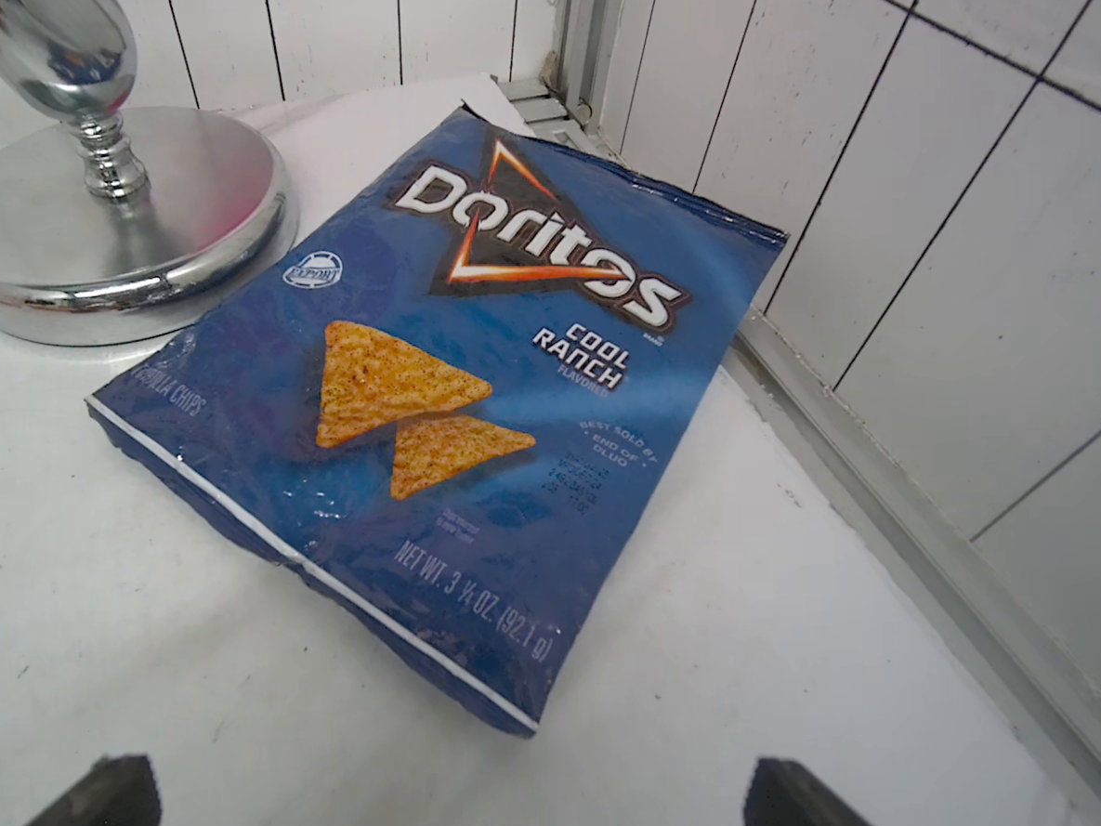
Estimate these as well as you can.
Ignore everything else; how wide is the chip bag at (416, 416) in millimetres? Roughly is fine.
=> 169 mm
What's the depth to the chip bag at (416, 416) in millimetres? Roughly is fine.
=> 210 mm
